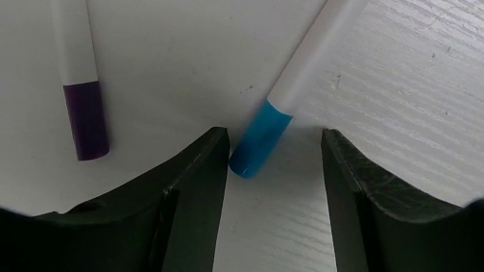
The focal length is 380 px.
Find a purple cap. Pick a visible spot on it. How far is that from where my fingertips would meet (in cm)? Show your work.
Where the fingertips would meet: at (274, 135), depth: about 14.9 cm
Purple cap: at (86, 121), depth: about 14.4 cm
Forward = object depth - fingertip depth = 14.4 - 14.9 = -0.5 cm
Right of the fingertips: about -7.2 cm
Down from the fingertips: about -0.6 cm
Total distance = sqrt(forward^2 + right^2 + down^2) = sqrt((-0.5)^2 + (-7.2)^2 + (-0.6)^2) = 7.2 cm
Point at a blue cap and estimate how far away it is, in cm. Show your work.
Position in the image: (261, 138)
Edge pixels: (238, 173), (278, 111)
Size in the image = sqrt((278 - 238)^2 + (173 - 111)^2) = 74 px
True size: about 2.9 cm
Depth = focal length * true size / size in the image = 380 * 2.9 / 74 = 14.9 cm
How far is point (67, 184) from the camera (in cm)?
15.5
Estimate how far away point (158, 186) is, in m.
0.087
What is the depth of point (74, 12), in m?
0.140
